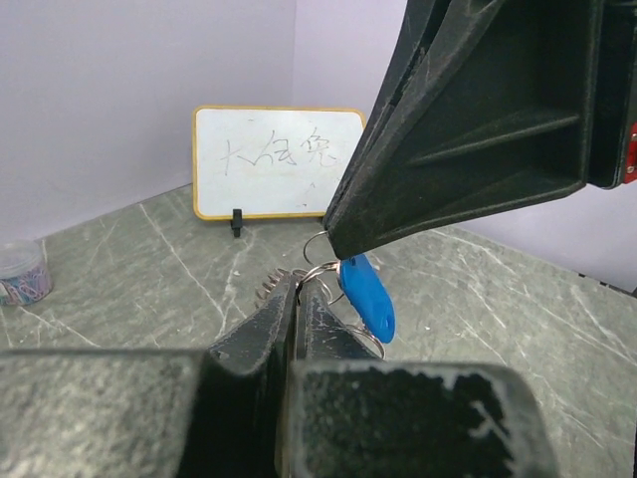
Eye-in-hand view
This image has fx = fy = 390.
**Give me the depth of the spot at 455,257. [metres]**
approx. 0.592 metres

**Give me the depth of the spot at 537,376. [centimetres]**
approx. 41.2 centimetres

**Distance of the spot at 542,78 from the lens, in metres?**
approx. 0.111 metres

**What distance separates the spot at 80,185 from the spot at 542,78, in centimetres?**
approx. 64.8 centimetres

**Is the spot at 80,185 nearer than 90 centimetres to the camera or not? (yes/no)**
yes

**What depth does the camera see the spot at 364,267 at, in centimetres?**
approx. 14.7 centimetres

